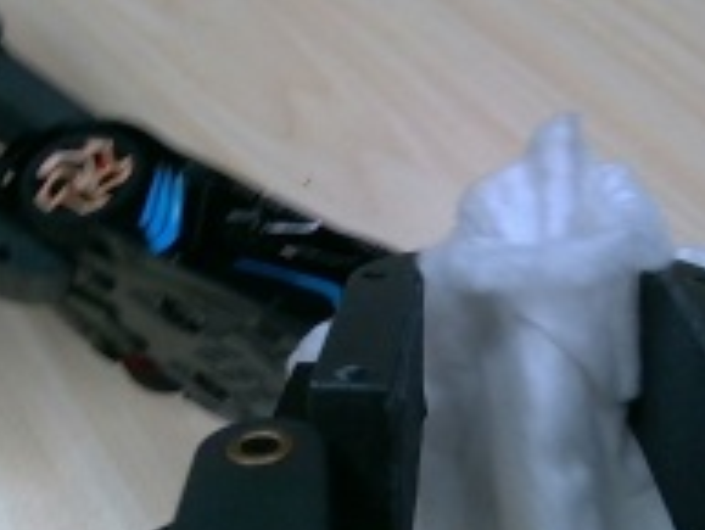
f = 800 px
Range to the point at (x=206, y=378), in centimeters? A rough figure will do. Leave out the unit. 17
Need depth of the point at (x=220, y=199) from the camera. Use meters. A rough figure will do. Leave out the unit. 0.14
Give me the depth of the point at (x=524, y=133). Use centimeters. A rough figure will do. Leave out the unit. 24
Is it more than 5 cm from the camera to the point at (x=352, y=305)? yes
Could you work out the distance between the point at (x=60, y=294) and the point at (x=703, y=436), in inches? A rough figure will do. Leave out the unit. 5
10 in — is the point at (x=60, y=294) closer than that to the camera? yes
